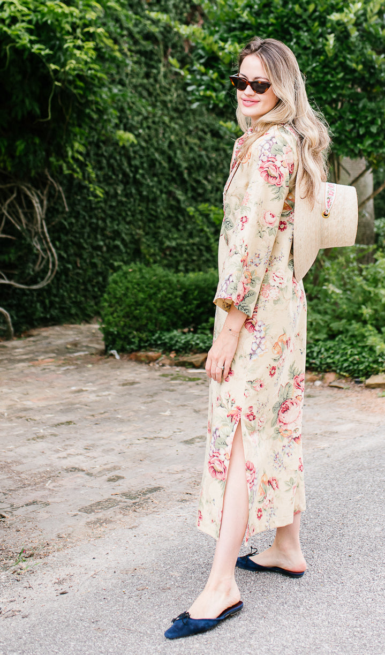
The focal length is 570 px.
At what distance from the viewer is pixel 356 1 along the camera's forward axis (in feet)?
16.9

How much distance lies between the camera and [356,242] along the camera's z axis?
296 inches

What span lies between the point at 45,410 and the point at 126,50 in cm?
588

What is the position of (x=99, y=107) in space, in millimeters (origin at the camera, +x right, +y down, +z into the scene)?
(-1116, -2652, 6844)

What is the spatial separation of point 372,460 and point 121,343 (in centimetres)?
363

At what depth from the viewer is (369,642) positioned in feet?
5.57

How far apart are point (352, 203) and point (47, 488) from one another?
6.90 ft

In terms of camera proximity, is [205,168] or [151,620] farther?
[205,168]

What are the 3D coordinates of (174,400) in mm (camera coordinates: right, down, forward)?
(-152, 609, 4750)

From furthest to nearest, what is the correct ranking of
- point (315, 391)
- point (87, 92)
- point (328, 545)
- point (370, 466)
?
point (87, 92) > point (315, 391) > point (370, 466) > point (328, 545)

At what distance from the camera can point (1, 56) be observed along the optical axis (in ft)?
19.9

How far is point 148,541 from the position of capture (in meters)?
2.40

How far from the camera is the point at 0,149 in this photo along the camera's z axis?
6645 mm

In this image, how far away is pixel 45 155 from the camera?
23.7ft

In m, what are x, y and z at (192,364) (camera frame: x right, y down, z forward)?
(0.00, 0.39, 5.98)

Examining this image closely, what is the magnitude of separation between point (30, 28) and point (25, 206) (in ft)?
7.59

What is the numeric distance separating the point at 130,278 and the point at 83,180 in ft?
7.97

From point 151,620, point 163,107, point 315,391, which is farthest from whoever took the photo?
point 163,107

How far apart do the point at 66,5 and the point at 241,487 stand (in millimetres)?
5735

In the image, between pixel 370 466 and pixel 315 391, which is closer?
pixel 370 466

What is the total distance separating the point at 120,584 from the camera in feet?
6.81

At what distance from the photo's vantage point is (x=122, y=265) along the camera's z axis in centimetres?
857
